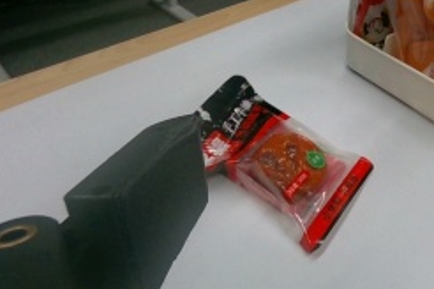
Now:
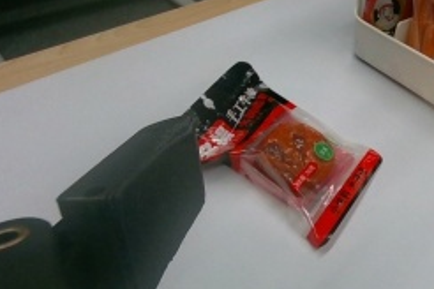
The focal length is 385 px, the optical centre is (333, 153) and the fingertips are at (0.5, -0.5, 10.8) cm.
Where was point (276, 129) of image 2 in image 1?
[269, 139]
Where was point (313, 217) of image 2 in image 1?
[305, 223]
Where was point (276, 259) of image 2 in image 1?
[270, 264]
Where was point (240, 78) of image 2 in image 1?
[236, 91]
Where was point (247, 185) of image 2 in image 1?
[243, 193]
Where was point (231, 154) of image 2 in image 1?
[227, 163]
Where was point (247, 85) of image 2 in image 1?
[243, 97]
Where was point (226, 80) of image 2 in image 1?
[222, 93]
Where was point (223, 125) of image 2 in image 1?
[219, 137]
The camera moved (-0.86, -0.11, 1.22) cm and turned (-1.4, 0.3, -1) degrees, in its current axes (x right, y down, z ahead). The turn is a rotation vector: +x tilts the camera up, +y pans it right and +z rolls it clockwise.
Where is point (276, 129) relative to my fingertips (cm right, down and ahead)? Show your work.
Same point in image 1: (269, 139)
Lens distortion: small
Corrected for the turn = (269, 139) rotated by (1.4, -0.3, 1) degrees = (267, 128)
Disparity in x = 267 − 276 = -9 px, too small to triangulate
Estimated depth ≈ 30.9 cm
Right of the camera = (x − centre x) × depth ÷ focal length = (276 − 333) × 30.9 ÷ 385 = -4.6 cm
Down from the camera = (y − centre y) × depth ÷ focal length = (129 − 153) × 30.9 ÷ 385 = -1.9 cm
From the fingertips = (right, down, depth) − fingertips = (-4.6, -1.9, 30.9) − (0.5, -0.5, 10.8) = (-5.1, -1.4, 20.1) cm
Between the fingers? no
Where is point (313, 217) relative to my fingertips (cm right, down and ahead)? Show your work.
Same point in image 1: (305, 223)
Lens distortion: small
Corrected for the turn = (305, 223) rotated by (1.4, -0.3, 1) degrees = (302, 213)
Disparity in x = 302 − 313 = -11 px
Pixels from centre = 302 − 333 = -31 px
Depth = (focal length × move right − pixels from centre × move ahead) ÷ disparity = (385 × (-0.86) − (-31) × 1.22) ÷ (-11) = (-331.1 − (-37.82)) ÷ (-11) = -293.28 ÷ (-11) = 26.7 cm
Right of the camera = (x − centre x) × depth ÷ focal length = (313 − 333) × 26.7 ÷ 385 = -1.4 cm
Down from the camera = (y − centre y) × depth ÷ focal length = (217 − 153) × 26.7 ÷ 385 = 4.4 cm
From the fingertips = (right, down, depth) − fingertips = (-1.4, 4.4, 26.7) − (0.5, -0.5, 10.8) = (-1.9, 4.9, 15.9) cm
Between the fingers? no
